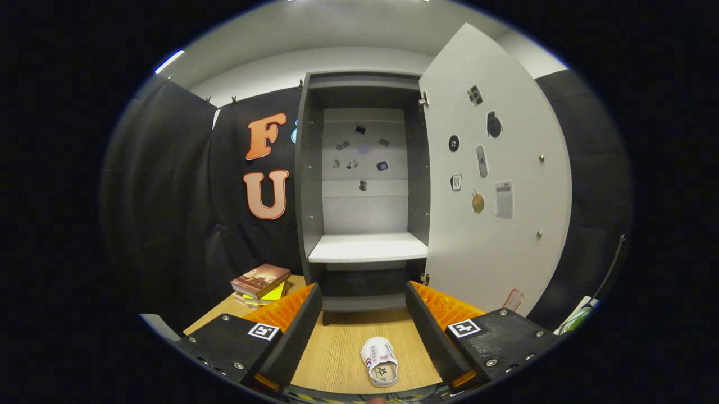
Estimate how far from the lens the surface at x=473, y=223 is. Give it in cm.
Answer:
28.3 cm
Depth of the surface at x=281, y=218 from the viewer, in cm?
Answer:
92.7 cm
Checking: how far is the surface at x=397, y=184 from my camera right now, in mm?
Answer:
734 mm
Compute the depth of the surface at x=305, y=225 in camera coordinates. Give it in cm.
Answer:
47.9 cm
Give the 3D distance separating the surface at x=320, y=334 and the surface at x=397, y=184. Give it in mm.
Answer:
708 mm
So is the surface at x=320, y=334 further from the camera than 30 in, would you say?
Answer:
No
